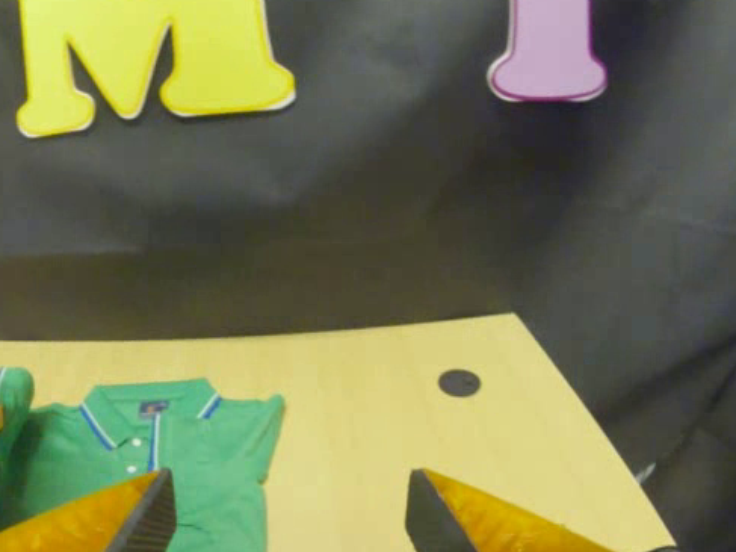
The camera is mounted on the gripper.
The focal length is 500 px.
**The spot at pixel (23, 504) — depth? Round it. Answer in a sentence.**
From the lens, the spot at pixel (23, 504) is about 35 centimeters away.

**The spot at pixel (466, 522) — depth? Round it. Answer in a sentence.**
From the lens, the spot at pixel (466, 522) is about 11 centimeters away.

**The spot at pixel (241, 348) — depth? Round it. Answer in a sentence.**
From the lens, the spot at pixel (241, 348) is about 65 centimeters away.

**The spot at pixel (661, 195) — depth? Round it. Answer in a sentence.**
From the lens, the spot at pixel (661, 195) is about 57 centimeters away.

**The spot at pixel (482, 26) — depth? Round it. Answer in a sentence.**
From the lens, the spot at pixel (482, 26) is about 45 centimeters away.

**The spot at pixel (440, 386) — depth? Round it. Answer in a sentence.**
From the lens, the spot at pixel (440, 386) is about 59 centimeters away.

**What's the range from the camera to the spot at pixel (445, 341)? Round it. Answer in a sentence.**
The distance between the lens and the spot at pixel (445, 341) is 68 centimeters.

**Measure the spot at pixel (482, 26) to the spot at pixel (440, 386), straight line. Round it. Answer in a sentence.**
The straight-line distance between the spot at pixel (482, 26) and the spot at pixel (440, 386) is 48 centimeters.

